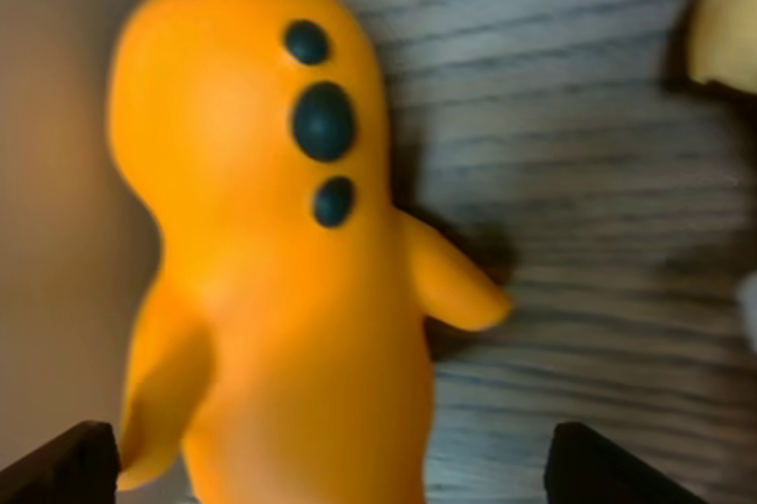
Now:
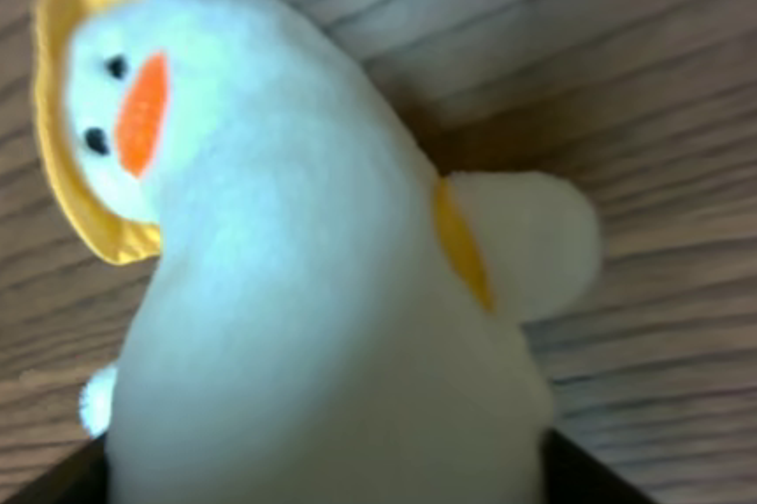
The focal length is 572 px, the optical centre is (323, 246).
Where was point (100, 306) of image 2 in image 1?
[546, 207]
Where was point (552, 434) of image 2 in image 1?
on the gripper
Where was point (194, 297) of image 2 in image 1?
moved
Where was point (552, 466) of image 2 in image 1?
on the gripper
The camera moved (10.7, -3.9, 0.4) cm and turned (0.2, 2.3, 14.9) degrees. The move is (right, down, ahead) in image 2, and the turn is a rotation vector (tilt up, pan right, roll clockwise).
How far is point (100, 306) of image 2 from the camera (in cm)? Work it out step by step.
In image 1: (546, 207)
Lens distortion: small
Without the rotation = (546, 207) rotated by (-0.2, -2.3, -14.9) degrees = (503, 157)
Parallax in x = 503 - 100 = 403 px
Pixels from centre = 503 - 323 = 180 px
Depth = (focal length * move right - pixels from centre * move ahead) / parallax = (572 * 10.7 - 180 * 0.4) / 403 = (6120.4 - 72) / 403 = 6048.4 / 403 = 15.0 cm
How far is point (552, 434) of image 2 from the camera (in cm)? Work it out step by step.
In image 1: it moves with the camera, so can't triangulate
Depth by eye ≈ 8.5 cm
